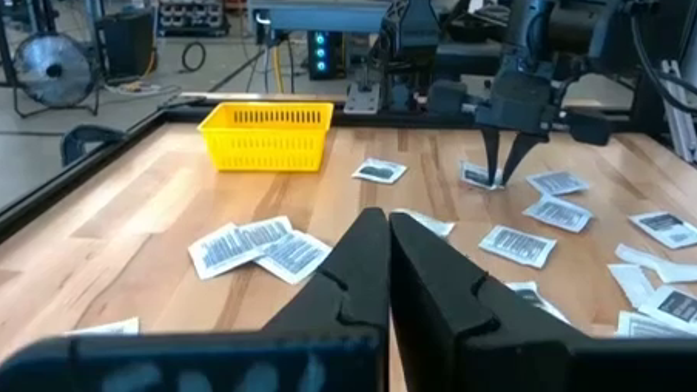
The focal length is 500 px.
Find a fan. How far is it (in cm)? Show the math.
Position in the image: (53, 64)
Edge pixels: (25, 92), (83, 48)
Span in pixels = √((83 − 25)² + (92 − 48)²) = 73 px
Physical span ≈ 41.9 cm
Distance from the camera = focal length × physical span / span in pixels = 500 × 41.9 / 73 = 287.0 cm
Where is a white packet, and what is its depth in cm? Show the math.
Position in the image: (515, 246)
Edge pixels: (484, 238), (547, 254)
Span in pixels = √((547 − 484)² + (254 − 238)²) = 65 px
Physical span ≈ 5.3 cm
Distance from the camera = focal length × physical span / span in pixels = 500 × 5.3 / 65 = 40.8 cm
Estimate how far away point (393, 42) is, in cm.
70.4
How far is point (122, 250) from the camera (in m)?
0.425
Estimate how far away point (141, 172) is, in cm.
55.7
